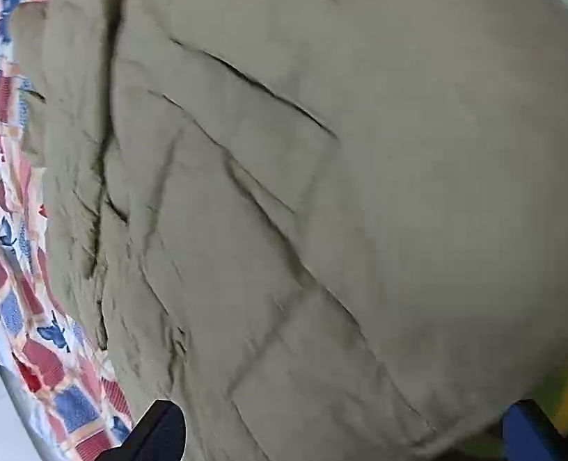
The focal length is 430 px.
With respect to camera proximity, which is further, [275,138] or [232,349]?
[232,349]

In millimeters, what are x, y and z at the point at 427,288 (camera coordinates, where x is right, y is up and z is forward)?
(39, -15, 111)

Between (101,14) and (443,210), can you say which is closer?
(443,210)

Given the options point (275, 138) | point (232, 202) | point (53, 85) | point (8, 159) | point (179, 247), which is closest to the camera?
point (275, 138)

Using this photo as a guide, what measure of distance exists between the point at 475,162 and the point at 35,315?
1.03 m

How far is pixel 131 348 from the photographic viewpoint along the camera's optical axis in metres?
0.37

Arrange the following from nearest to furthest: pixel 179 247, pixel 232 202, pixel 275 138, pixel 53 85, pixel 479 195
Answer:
pixel 479 195 < pixel 275 138 < pixel 232 202 < pixel 179 247 < pixel 53 85

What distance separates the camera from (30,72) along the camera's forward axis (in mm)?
420

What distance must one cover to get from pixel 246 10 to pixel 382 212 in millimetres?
104

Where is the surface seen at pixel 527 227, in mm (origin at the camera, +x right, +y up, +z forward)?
(55, 2, 86)

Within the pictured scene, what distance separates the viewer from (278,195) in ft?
0.52

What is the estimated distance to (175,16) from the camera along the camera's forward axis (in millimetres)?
208

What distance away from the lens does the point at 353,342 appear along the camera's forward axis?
137 millimetres

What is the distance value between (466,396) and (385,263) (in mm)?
46

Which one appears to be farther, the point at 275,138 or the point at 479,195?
the point at 275,138

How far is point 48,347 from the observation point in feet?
2.83

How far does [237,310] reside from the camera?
194mm

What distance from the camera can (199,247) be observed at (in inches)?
8.56

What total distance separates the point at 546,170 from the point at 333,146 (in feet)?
0.23

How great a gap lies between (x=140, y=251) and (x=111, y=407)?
0.57m

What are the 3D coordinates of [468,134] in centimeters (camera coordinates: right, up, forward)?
(4.4, 2.4, 9.5)

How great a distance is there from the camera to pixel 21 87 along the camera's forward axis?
2.016 feet

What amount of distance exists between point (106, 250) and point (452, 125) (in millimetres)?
375
